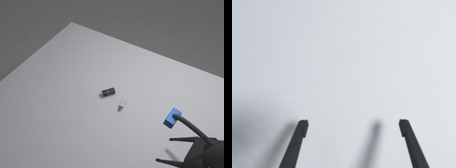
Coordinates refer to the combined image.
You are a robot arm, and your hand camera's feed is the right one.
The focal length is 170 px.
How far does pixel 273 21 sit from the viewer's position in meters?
0.22

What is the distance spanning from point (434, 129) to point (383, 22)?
5.30 inches

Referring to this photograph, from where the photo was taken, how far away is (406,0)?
0.676 ft

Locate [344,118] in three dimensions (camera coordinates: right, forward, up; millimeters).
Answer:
(1, 190, -39)

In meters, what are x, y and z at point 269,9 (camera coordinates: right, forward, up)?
(-0.092, 0.222, 0.092)

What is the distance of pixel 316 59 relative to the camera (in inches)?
8.07

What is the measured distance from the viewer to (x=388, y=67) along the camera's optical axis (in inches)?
7.66

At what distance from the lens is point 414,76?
7.47 inches

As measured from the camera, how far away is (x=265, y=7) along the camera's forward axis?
22.3cm

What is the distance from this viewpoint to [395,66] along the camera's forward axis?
0.19 metres

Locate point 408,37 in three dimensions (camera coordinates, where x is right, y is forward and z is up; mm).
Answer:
(76, 198, 54)

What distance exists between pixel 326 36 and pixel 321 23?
0.058 feet

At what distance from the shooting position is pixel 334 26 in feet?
0.69

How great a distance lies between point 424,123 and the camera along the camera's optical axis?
180 millimetres
